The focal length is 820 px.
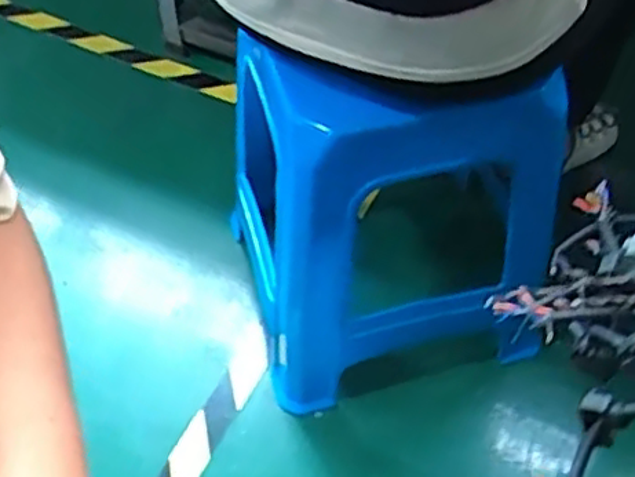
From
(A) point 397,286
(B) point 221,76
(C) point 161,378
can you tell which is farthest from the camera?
(B) point 221,76

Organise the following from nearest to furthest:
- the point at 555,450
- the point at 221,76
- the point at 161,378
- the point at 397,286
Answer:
the point at 555,450
the point at 161,378
the point at 397,286
the point at 221,76

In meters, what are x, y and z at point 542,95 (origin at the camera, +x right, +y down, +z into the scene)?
(0.239, -0.152, 0.869)

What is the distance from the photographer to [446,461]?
3.676 ft

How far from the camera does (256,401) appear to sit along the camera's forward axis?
1.18 metres

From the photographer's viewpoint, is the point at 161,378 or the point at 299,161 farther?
the point at 161,378

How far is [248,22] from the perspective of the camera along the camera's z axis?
0.79 meters

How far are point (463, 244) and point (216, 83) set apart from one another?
0.56m

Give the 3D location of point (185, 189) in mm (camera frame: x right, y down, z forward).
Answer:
(-234, -86, 1441)

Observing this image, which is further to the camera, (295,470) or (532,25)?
(295,470)

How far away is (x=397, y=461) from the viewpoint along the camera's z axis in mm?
1135

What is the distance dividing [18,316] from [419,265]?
43.64 inches

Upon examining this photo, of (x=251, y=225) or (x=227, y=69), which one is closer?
(x=251, y=225)

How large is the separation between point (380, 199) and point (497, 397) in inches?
16.53

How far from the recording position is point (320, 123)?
851 mm

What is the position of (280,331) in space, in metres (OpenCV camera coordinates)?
(-0.053, 0.133, 1.169)

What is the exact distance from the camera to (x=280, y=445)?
1156 mm

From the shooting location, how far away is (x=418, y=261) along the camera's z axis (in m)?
1.40

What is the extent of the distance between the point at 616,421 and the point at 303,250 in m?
0.66

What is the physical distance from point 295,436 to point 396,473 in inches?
5.88

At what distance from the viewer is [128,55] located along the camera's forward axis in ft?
5.16

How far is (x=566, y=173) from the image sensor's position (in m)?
1.41

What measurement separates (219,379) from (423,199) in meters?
0.45
